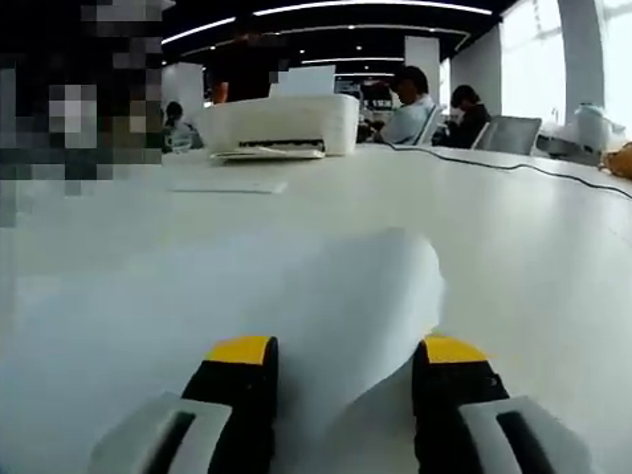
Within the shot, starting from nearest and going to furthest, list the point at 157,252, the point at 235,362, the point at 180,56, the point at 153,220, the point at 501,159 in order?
1. the point at 235,362
2. the point at 157,252
3. the point at 153,220
4. the point at 501,159
5. the point at 180,56

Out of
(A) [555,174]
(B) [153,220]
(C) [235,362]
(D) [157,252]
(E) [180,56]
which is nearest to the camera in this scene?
(C) [235,362]

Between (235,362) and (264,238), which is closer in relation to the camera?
(235,362)

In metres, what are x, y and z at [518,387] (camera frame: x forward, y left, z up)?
(0.085, -0.085, -0.069)

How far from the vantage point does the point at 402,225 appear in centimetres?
25.8

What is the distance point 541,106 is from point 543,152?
31.75 inches

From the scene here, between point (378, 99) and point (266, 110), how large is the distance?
17.661ft

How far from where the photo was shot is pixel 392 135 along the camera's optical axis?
1.630 metres

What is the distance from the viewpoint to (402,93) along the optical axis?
156.4 centimetres

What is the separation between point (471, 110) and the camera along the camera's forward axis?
1922 mm

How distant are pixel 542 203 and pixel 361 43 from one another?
6023 millimetres

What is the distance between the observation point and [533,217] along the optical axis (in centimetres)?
25.2

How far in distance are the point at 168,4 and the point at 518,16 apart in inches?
175.24

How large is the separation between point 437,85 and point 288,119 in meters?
5.242

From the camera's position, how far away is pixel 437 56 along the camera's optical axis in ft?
13.844

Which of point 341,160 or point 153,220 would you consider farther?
point 341,160

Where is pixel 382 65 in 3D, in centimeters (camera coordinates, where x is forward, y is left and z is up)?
(495.1, -132.9, 359.3)

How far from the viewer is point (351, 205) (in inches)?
12.38

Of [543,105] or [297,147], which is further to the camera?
[543,105]

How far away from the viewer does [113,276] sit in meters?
0.187

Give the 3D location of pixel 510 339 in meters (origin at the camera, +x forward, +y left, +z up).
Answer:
(0.112, -0.098, -0.056)

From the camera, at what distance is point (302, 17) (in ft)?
12.353
